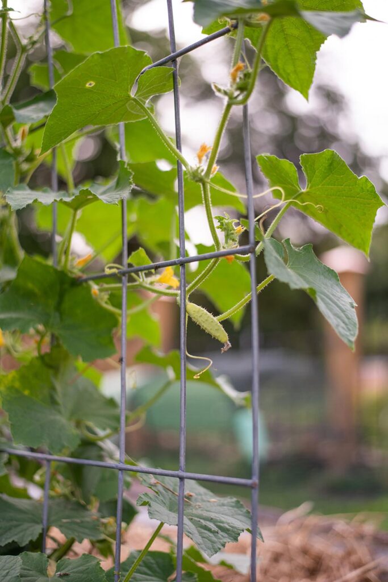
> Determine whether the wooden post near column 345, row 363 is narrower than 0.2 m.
yes
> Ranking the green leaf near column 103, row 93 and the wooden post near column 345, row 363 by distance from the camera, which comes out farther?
the wooden post
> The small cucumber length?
0.049 m
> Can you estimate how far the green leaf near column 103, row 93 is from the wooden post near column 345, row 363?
2.794 m
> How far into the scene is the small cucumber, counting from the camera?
0.672 m
